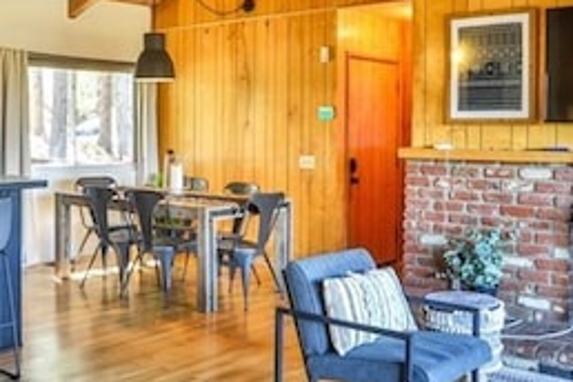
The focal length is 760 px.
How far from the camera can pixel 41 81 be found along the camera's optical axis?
7.63m

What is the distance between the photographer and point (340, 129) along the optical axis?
7.26 meters

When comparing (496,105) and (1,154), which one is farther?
(1,154)

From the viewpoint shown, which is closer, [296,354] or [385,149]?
[296,354]

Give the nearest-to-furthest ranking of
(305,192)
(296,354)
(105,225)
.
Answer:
(296,354) → (105,225) → (305,192)

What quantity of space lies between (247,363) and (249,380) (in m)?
0.30

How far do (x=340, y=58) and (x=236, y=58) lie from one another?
4.05 ft

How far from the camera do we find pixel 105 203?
6082 millimetres

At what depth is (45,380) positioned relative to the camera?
4064 mm

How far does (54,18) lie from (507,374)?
5416mm

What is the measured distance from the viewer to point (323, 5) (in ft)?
23.7

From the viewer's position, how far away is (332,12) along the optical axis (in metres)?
7.17

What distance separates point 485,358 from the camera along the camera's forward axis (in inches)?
149

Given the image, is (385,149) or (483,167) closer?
(483,167)

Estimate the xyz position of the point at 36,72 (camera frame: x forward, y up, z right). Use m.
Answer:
(7.55, 1.23, -2.60)

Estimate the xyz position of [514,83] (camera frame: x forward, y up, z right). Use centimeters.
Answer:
(528, 73, 148)

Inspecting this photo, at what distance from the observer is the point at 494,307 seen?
429cm

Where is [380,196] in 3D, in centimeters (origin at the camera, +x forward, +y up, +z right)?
(804, -4, 93)

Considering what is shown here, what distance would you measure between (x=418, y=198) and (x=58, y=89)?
13.6ft

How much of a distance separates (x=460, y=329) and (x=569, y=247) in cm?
114

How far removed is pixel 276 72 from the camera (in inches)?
300

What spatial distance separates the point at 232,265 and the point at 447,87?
2077mm

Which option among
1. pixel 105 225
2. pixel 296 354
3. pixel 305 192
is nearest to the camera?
pixel 296 354
